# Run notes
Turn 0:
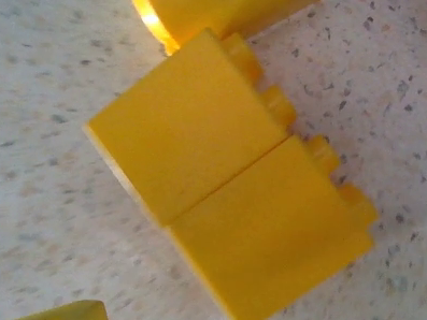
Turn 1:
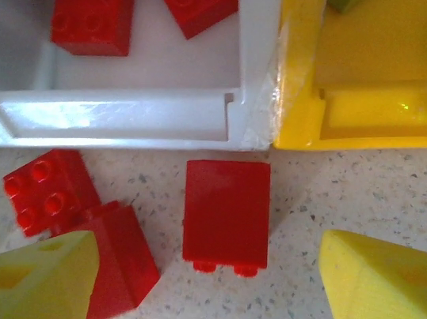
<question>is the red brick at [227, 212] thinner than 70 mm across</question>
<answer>yes</answer>
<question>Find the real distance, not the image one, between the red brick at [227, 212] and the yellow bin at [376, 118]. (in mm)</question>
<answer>Around 60 mm.</answer>
